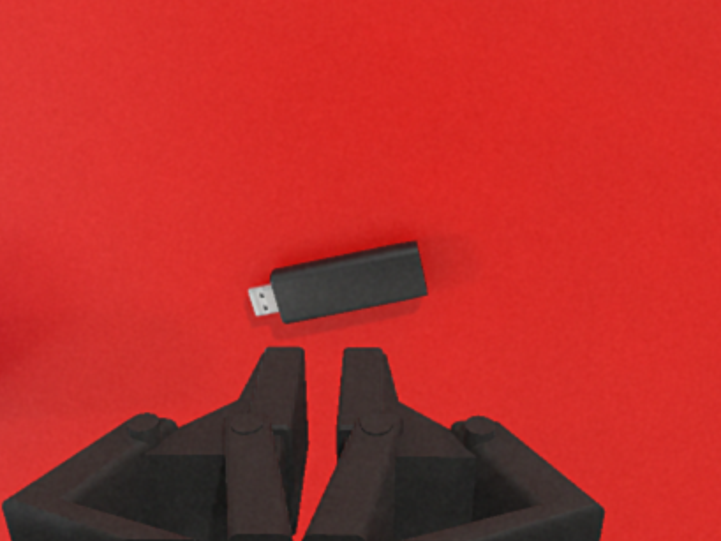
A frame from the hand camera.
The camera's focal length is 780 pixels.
the point at column 9, row 231 to the plug at column 342, row 284 straight line: 8.8 cm
the point at column 140, row 212 distance from the point at column 709, row 362: 15.8 cm
Distance (the point at column 298, row 159, the point at column 455, row 87): 4.2 cm
the plug at column 342, row 284 observed depth: 19.9 cm
depth to the point at column 624, row 27: 18.0 cm
the point at column 140, row 212 camera range: 20.2 cm
